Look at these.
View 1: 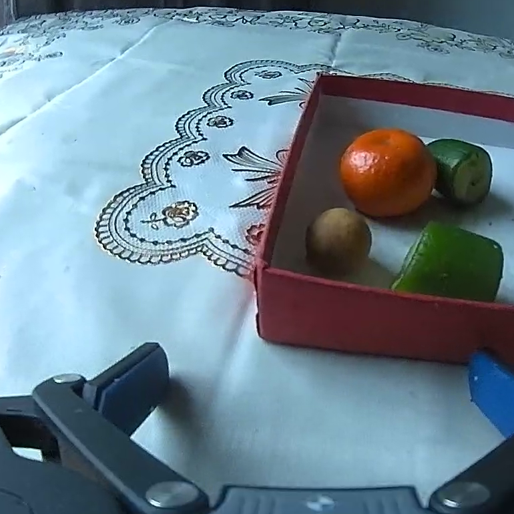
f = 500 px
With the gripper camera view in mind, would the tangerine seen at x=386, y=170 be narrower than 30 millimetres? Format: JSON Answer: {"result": false}
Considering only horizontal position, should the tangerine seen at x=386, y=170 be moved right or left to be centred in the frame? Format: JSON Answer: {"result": "left"}
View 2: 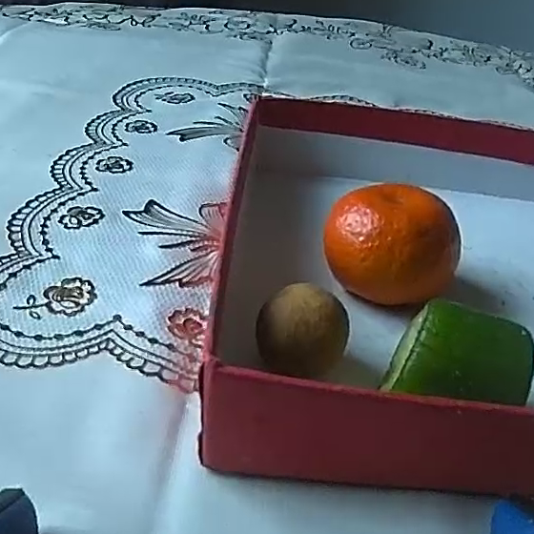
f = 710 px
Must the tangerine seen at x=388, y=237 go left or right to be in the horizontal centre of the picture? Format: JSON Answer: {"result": "left"}
